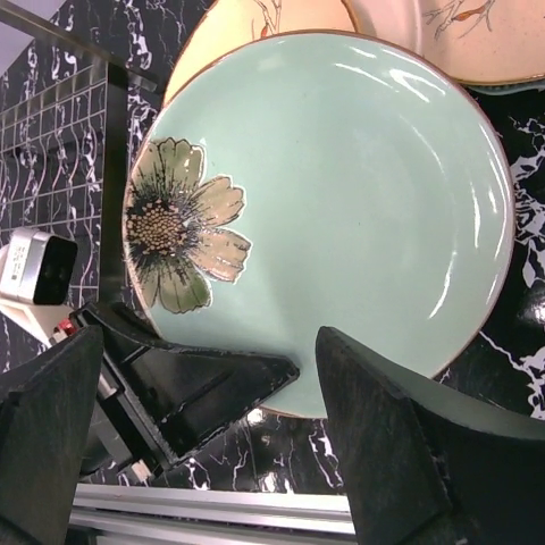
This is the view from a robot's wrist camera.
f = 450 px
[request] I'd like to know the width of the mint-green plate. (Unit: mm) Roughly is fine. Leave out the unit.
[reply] 190
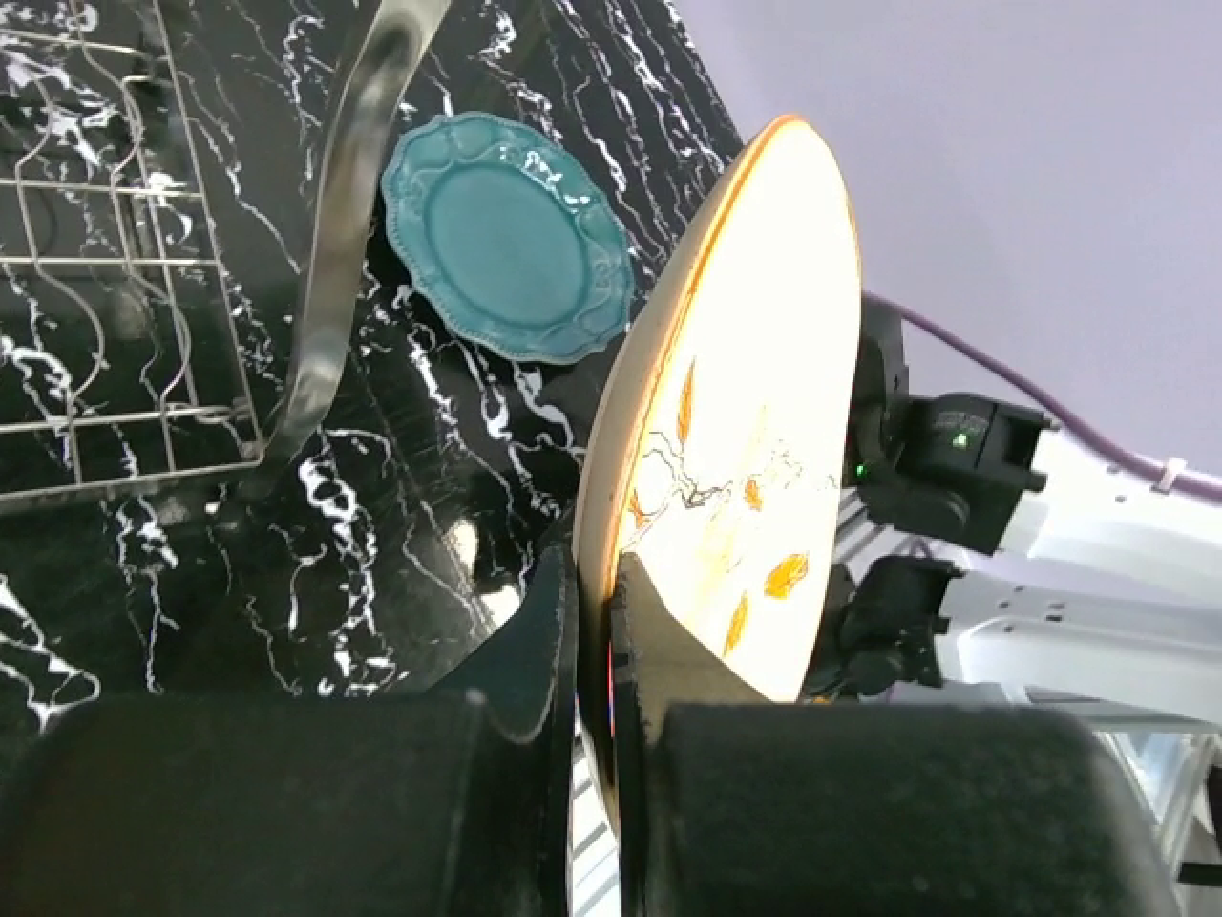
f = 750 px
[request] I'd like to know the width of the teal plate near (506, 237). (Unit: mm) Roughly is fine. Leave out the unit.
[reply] 203
